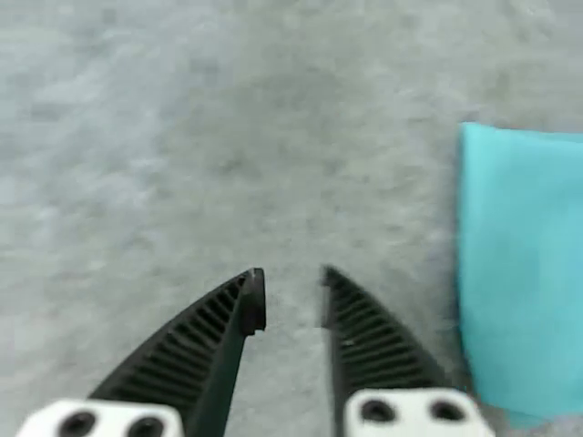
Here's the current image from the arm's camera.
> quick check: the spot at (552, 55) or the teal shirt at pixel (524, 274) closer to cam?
the teal shirt at pixel (524, 274)
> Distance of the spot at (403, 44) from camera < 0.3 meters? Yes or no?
yes
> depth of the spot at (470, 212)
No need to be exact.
0.22 meters
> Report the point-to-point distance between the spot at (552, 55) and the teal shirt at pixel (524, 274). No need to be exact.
0.14 meters
